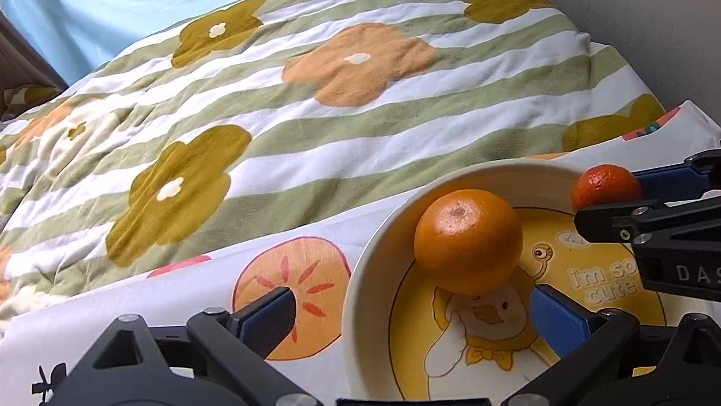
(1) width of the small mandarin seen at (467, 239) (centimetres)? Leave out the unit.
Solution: 5.7
